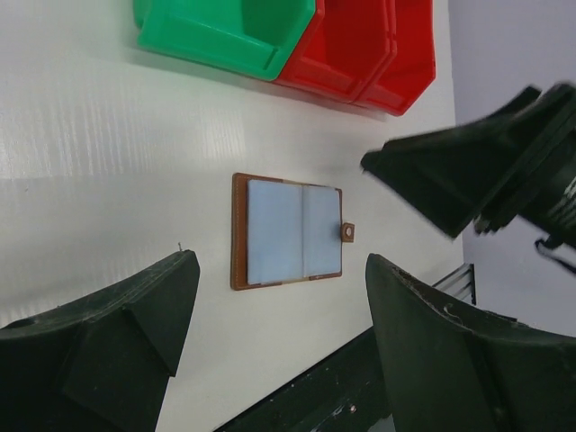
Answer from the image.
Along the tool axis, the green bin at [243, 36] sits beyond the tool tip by 18.4 centimetres.
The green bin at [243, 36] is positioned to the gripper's left.
